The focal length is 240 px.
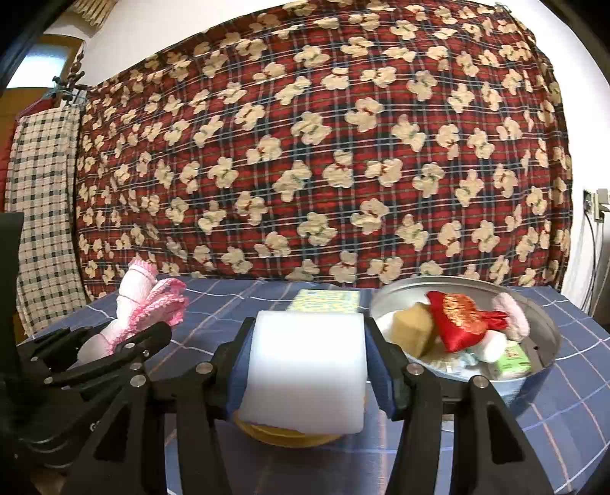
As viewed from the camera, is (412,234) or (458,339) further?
(412,234)

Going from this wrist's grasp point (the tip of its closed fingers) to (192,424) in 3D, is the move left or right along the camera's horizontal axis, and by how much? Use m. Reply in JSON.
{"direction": "left", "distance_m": 0.034}

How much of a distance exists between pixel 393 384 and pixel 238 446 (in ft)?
0.535

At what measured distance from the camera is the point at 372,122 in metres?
0.386

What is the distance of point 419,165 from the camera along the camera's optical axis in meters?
0.402

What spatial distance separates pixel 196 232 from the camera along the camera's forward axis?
51.8cm

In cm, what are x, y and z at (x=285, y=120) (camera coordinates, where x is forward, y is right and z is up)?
(40.8, -4.4, 28.6)

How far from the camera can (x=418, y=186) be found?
41.6 centimetres

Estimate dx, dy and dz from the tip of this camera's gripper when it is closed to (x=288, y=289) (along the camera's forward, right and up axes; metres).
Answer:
(0.359, -0.041, -0.021)

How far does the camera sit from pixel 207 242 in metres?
0.523

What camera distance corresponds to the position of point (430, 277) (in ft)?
1.159

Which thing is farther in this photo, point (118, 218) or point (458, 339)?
point (118, 218)

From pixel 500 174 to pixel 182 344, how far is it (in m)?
0.694

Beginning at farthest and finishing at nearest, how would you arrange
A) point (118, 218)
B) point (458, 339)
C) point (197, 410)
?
point (118, 218) → point (458, 339) → point (197, 410)

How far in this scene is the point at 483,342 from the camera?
18.9cm

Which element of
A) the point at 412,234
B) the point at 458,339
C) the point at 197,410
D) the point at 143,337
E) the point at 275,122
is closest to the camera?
the point at 197,410

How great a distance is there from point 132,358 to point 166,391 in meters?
0.057

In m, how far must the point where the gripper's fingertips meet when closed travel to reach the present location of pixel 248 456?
0.132

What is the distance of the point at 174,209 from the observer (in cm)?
51.2

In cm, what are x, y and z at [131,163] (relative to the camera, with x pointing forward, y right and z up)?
(50.3, -52.5, 29.4)

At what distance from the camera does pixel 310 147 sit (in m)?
0.419

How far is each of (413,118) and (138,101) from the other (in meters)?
0.794

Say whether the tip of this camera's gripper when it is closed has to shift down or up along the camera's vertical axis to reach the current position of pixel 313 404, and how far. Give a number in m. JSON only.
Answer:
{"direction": "down", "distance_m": 0.021}

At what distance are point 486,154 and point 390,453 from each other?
56.5cm

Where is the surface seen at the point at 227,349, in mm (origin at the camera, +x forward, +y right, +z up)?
(89, -33, -36)

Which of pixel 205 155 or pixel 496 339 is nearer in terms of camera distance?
pixel 496 339

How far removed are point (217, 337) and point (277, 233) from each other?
0.254 meters
